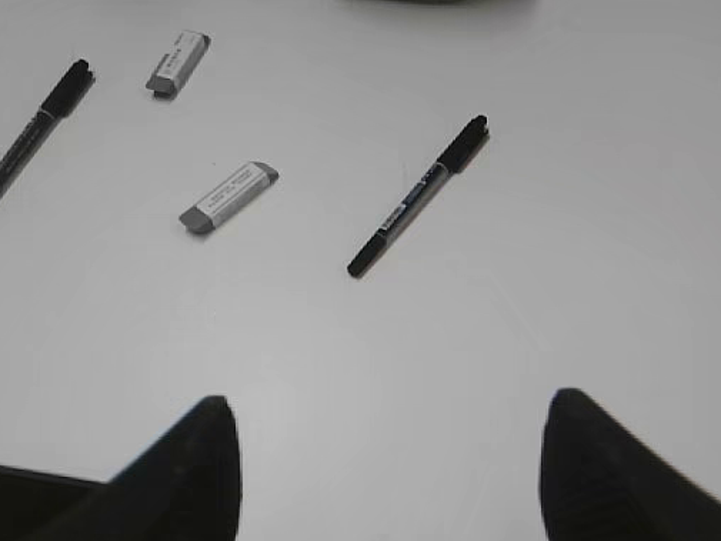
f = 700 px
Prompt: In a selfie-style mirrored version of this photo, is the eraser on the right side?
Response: yes

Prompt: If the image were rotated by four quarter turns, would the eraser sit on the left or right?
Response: left

